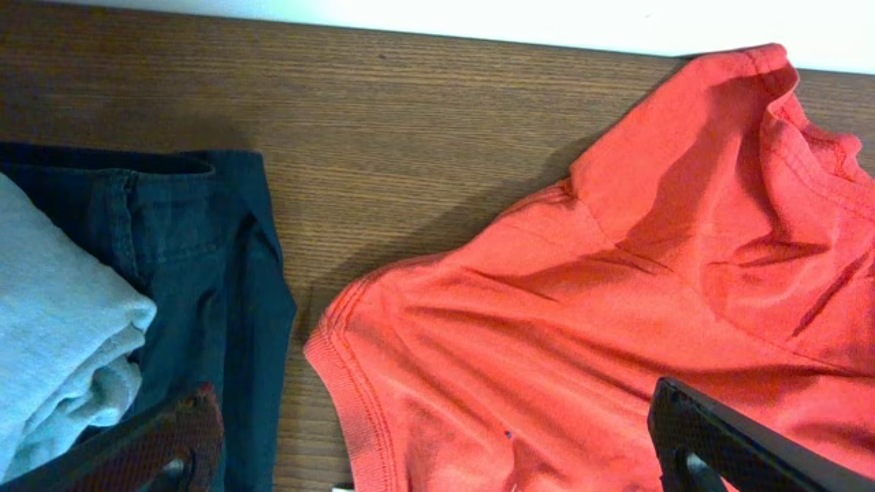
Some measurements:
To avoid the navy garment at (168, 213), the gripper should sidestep right.
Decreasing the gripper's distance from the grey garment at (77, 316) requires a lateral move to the left.
